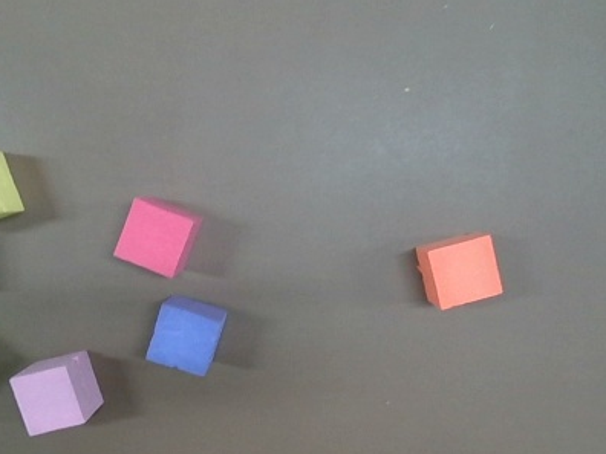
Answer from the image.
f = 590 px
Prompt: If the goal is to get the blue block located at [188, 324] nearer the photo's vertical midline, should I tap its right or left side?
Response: left

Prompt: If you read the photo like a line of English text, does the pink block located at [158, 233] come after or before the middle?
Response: before

